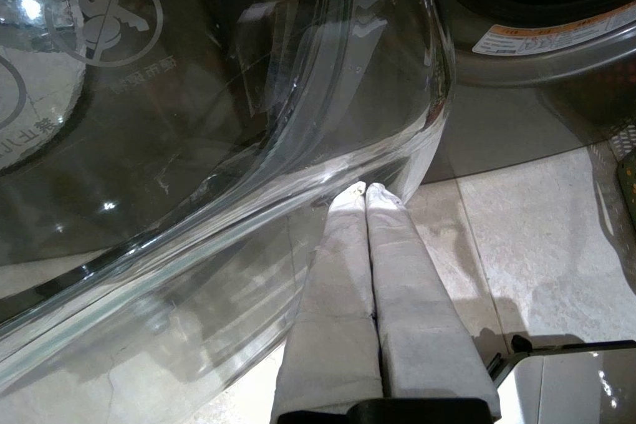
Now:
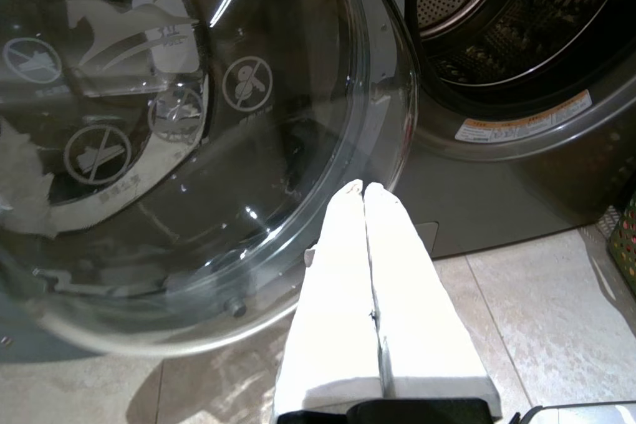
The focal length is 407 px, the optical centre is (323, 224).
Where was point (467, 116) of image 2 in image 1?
[496, 22]
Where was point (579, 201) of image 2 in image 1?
[601, 120]
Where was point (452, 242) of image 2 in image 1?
[445, 168]
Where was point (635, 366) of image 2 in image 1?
[620, 310]
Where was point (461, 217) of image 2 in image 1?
[460, 144]
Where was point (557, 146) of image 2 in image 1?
[603, 64]
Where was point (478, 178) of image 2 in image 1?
[492, 103]
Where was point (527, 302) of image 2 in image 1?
[519, 238]
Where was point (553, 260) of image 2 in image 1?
[554, 187]
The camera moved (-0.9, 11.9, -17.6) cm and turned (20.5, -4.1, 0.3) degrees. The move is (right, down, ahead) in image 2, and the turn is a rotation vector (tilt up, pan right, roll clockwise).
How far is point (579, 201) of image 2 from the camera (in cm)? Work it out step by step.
In image 1: (601, 120)
Lens distortion: small
Without the rotation = (601, 120) rotated by (-20.5, 4.1, -0.3) degrees = (637, 265)
Parallax in y = 265 - 201 = 64 px
Pixels from centre = 265 - 224 = 41 px
Depth = (focal length * move down - pixels from centre * move ahead) / parallax = (407 * 11.9 - 41 * (-17.6)) / 64 = (4843.3 - (-721.6)) / 64 = 5564.9 / 64 = 87.0 cm
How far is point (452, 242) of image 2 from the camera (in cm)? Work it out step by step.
In image 1: (445, 168)
Lens distortion: small
Without the rotation = (445, 168) rotated by (-20.5, 4.1, -0.3) degrees = (480, 315)
Parallax in y = 315 - 242 = 73 px
Pixels from centre = 315 - 224 = 91 px
Depth = (focal length * move down - pixels from centre * move ahead) / parallax = (407 * 11.9 - 91 * (-17.6)) / 73 = (4843.3 - (-1601.6)) / 73 = 6444.9 / 73 = 88.3 cm
